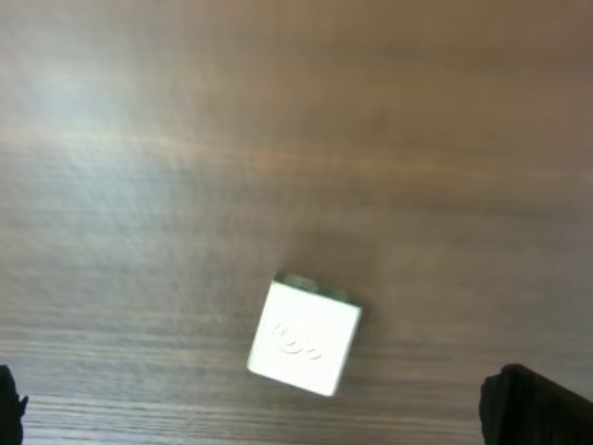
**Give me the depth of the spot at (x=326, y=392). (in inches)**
It's about 6.6in away.

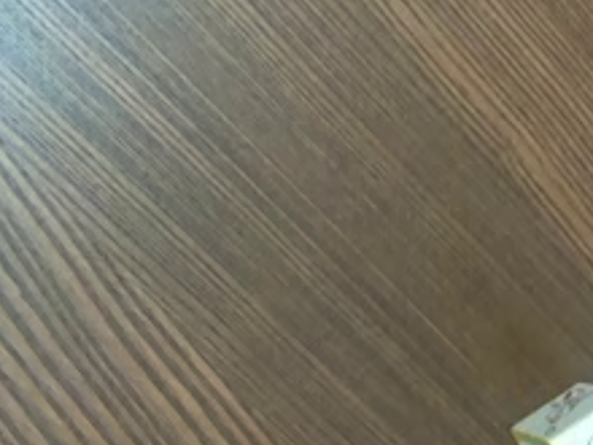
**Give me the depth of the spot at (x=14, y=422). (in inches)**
It's about 10.5in away.

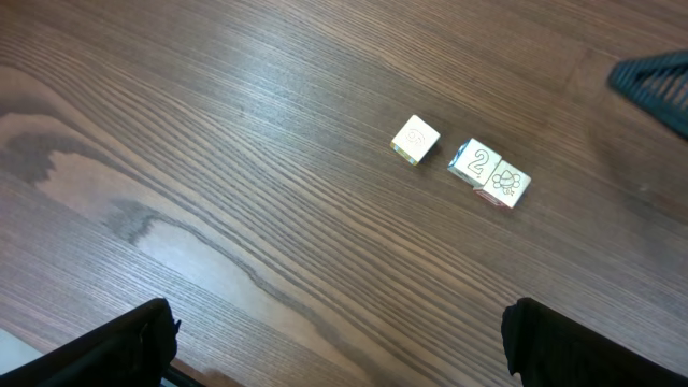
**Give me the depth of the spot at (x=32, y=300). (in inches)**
It's about 13.8in away.

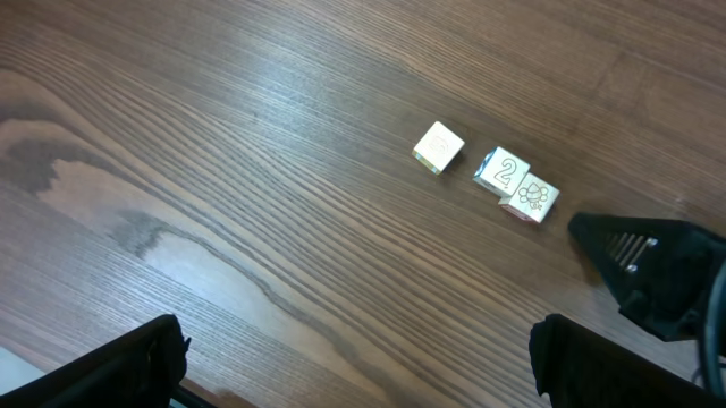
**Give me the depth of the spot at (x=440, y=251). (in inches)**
It's about 12.7in away.

